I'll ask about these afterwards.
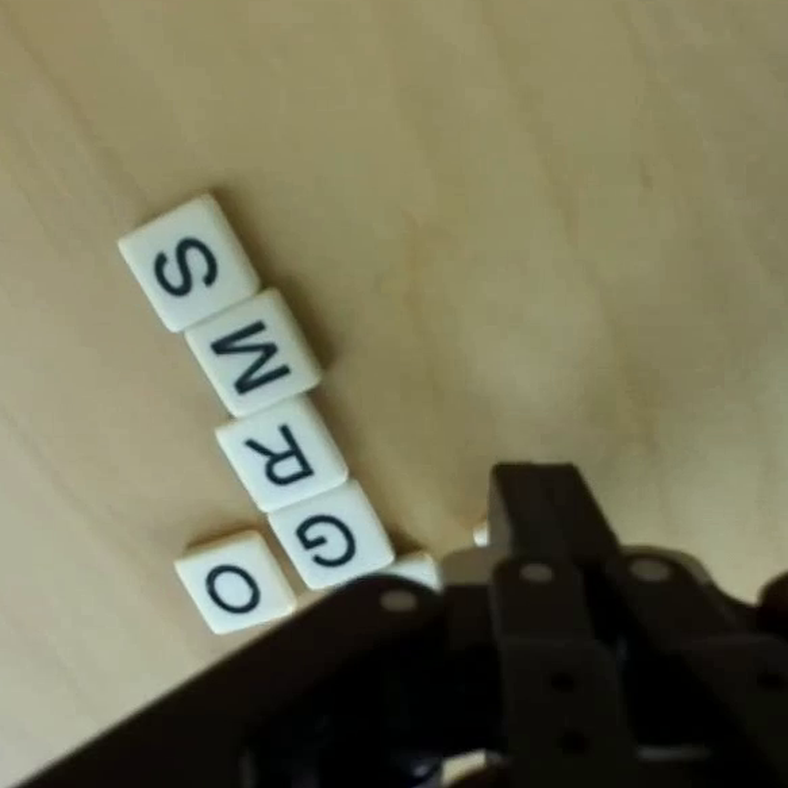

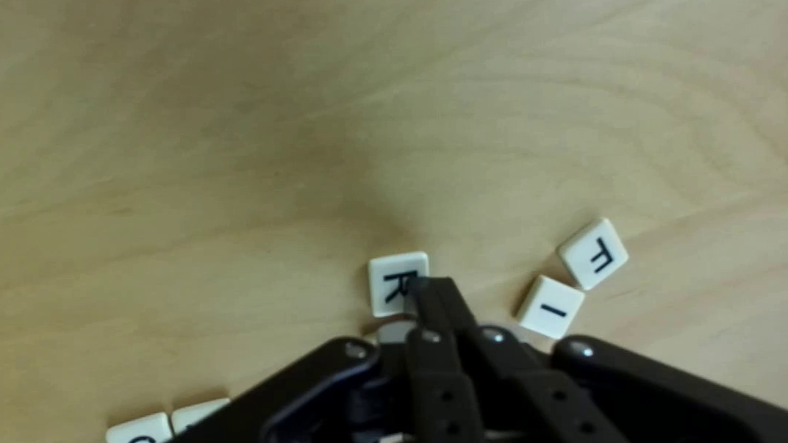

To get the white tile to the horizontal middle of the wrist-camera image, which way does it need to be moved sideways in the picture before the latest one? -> right
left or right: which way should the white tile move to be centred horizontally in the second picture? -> left
